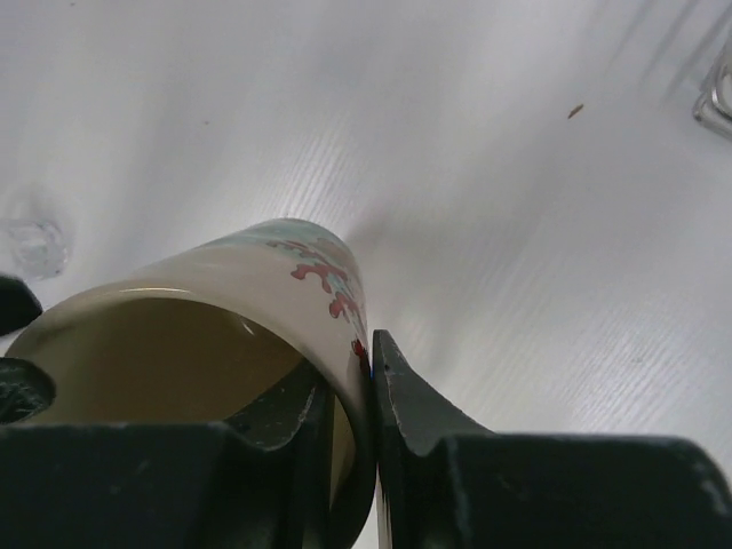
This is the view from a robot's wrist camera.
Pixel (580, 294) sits 24 cm from the camera.
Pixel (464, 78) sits 25 cm from the camera.
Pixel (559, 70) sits 23 cm from the camera.
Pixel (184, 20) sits 30 cm from the camera.
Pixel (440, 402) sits 9 cm from the camera.
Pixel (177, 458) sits 3 cm from the camera.
